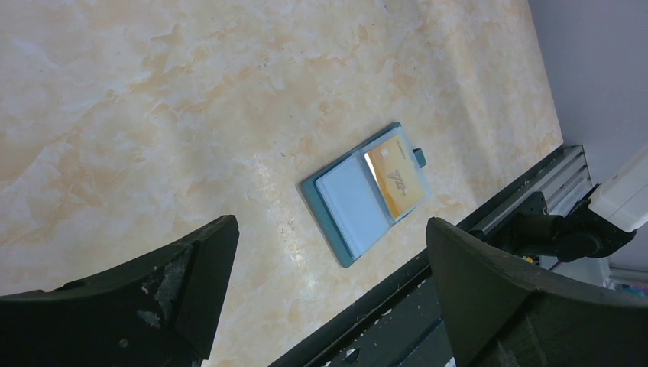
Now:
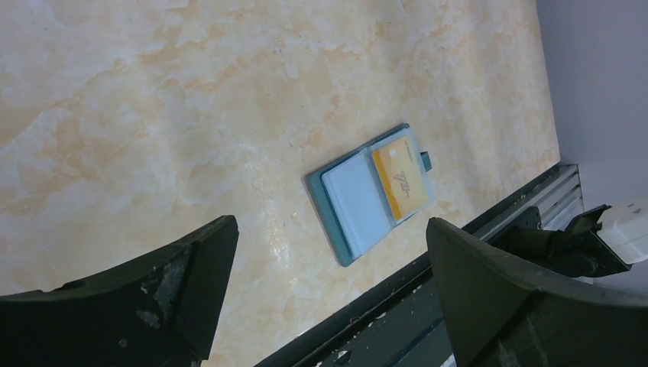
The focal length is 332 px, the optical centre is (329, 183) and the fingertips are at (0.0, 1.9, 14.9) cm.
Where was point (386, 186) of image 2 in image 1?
[381, 185]
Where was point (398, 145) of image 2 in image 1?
[390, 145]
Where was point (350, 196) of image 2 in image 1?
[345, 198]
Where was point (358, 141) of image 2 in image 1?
[349, 144]
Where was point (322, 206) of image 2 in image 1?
[318, 210]
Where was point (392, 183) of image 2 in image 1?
[387, 182]
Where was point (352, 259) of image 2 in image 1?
[353, 260]
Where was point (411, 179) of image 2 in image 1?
[406, 176]
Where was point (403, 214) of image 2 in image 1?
[401, 211]
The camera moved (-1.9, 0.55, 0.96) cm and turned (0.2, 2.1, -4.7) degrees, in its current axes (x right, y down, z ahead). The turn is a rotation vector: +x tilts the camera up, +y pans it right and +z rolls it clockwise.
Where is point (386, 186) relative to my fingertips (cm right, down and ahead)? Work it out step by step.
In image 1: (381, 185)
Lens distortion: small
Without the rotation = (381, 185) rotated by (-0.2, -2.1, 4.7) degrees = (368, 190)
Parallax in x = 368 - 386 = -18 px
Pixels from centre = 368 - 329 = 39 px
Depth = (focal length * move right - pixels from centre * move ahead) / parallax = (332 * (-1.9) - 39 * 0.96) / (-18) = (-630.8 - 37.44) / (-18) = -668.24 / (-18) = 37.1 cm
Right of the camera = (x - centre x) * depth / focal length = (386 - 329) * 37.1 / 332 = 6.4 cm
Down from the camera = (y - centre y) * depth / focal length = (186 - 183) * 37.1 / 332 = 0.3 cm
From the fingertips = (right, down, depth) - fingertips = (6.4, 0.3, 37.1) - (0.0, 1.9, 14.9) = (6.4, -1.6, 22.2) cm
Between the fingers? no
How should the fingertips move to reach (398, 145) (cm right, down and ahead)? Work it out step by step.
In image 1: (390, 145)
Lens distortion: small
Without the rotation = (390, 145) rotated by (-0.2, -2.1, 4.7) degrees = (380, 151)
Parallax in x = 380 - 398 = -18 px
Pixels from centre = 380 - 329 = 51 px
Depth = (focal length * move right - pixels from centre * move ahead) / parallax = (332 * (-1.9) - 51 * 0.96) / (-18) = (-630.8 - 48.96) / (-18) = -679.76 / (-18) = 37.8 cm
Right of the camera = (x - centre x) * depth / focal length = (398 - 329) * 37.8 / 332 = 7.9 cm
Down from the camera = (y - centre y) * depth / focal length = (145 - 183) * 37.8 / 332 = -4.3 cm
From the fingertips = (right, down, depth) - fingertips = (7.9, -4.3, 37.8) - (0.0, 1.9, 14.9) = (7.9, -6.2, 22.9) cm
Between the fingers? no
